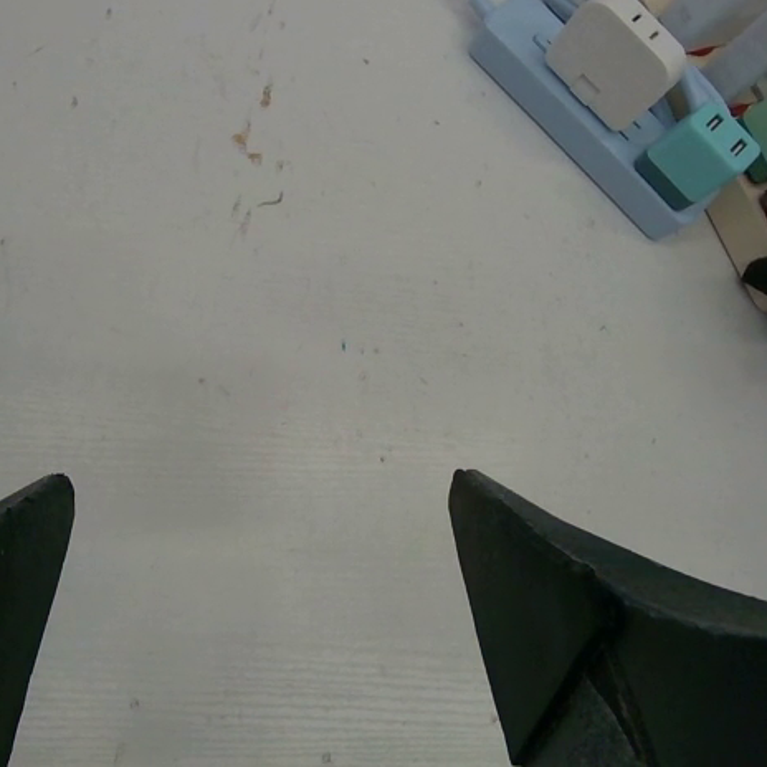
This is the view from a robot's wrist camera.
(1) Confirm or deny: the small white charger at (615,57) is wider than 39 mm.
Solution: Yes.
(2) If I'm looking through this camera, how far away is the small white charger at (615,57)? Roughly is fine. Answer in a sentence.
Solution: In this image, the depth of the small white charger at (615,57) is roughly 34 cm.
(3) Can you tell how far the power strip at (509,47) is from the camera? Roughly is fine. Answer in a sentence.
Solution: The power strip at (509,47) lies at roughly 38 cm from the camera.
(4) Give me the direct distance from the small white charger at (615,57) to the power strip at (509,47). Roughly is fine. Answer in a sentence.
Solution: Measured in 3D, the distance from the small white charger at (615,57) to the power strip at (509,47) is 6 cm.
